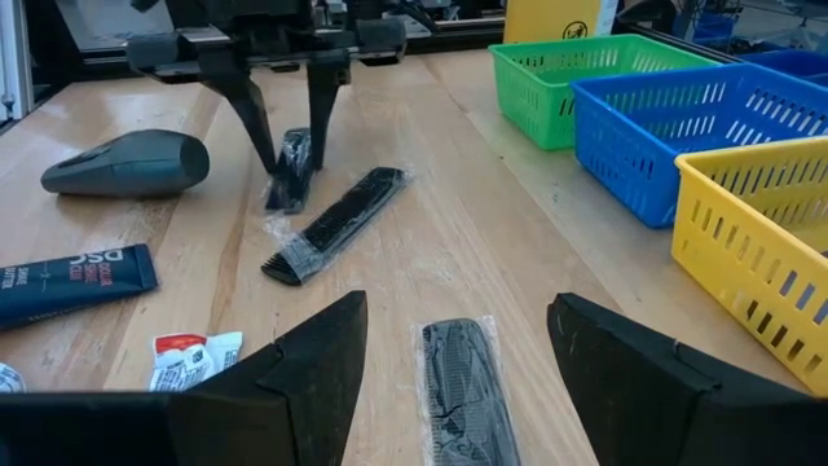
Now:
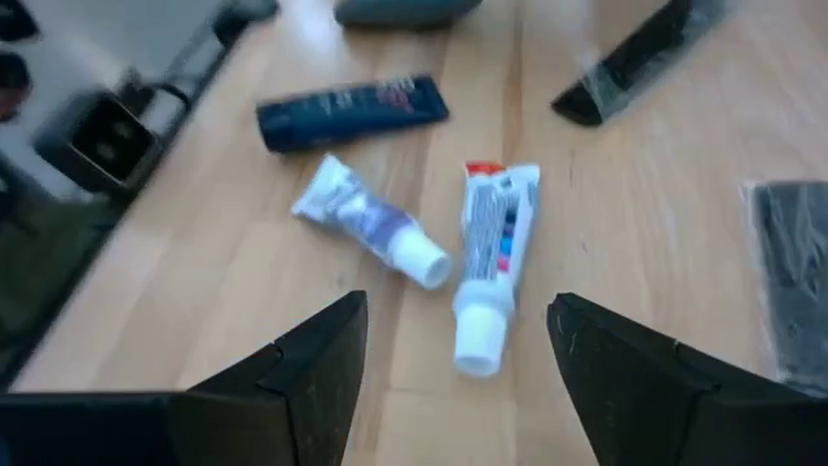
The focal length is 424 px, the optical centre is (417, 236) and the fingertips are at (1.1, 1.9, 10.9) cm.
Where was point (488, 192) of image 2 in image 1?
[177, 369]
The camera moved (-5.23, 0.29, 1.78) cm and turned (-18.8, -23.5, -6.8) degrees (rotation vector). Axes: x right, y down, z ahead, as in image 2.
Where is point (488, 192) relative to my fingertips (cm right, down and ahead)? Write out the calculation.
In image 1: (177, 369)
Lens distortion: small
Without the rotation = (177, 369) rotated by (18.8, 23.5, 6.8) degrees = (374, 202)
Parallax in x = 374 - 488 = -114 px
Pixels from centre = 374 - 417 = -43 px
Depth = (focal length · move right - pixels from centre · move ahead) / parallax = (424 · (-5.23) - (-43) · 1.78) / (-114) = (-2217.52 - (-76.54)) / (-114) = -2140.98 / (-114) = 18.8 cm
Right of the camera = (x - centre x) · depth / focal length = (488 - 417) · 18.8 / 424 = 3.1 cm
Down from the camera = (y - centre y) · depth / focal length = (192 - 236) · 18.8 / 424 = -2.0 cm
From the fingertips = (right, down, depth) - fingertips = (3.1, -2.0, 18.8) - (1.1, 1.9, 10.9) = (2.0, -3.9, 7.9) cm
Would the fingertips close on that exact spot? no
